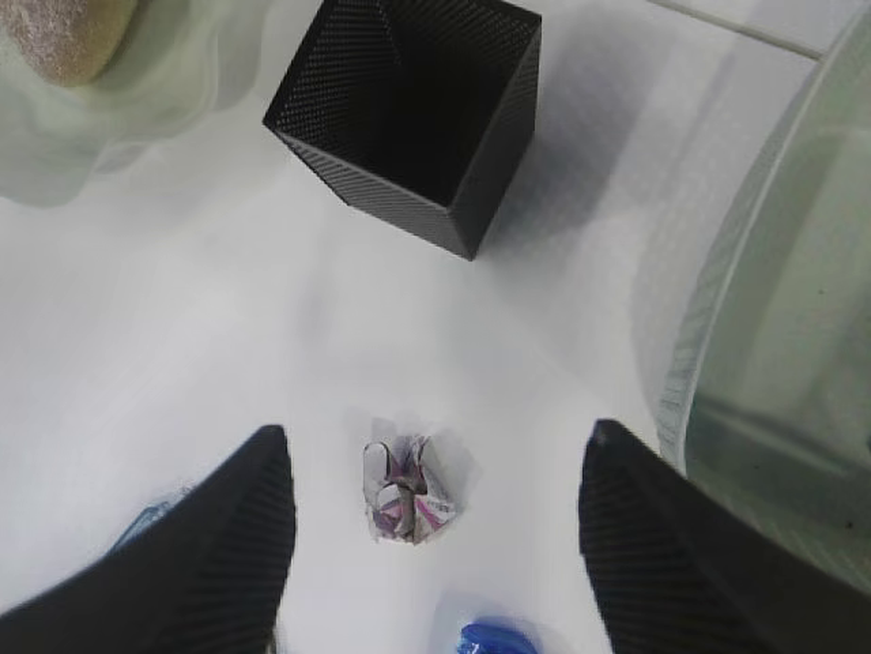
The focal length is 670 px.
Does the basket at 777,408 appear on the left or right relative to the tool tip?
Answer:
right
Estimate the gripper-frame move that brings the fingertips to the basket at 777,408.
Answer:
15.4 cm right, then 9.1 cm down, then 14.5 cm forward
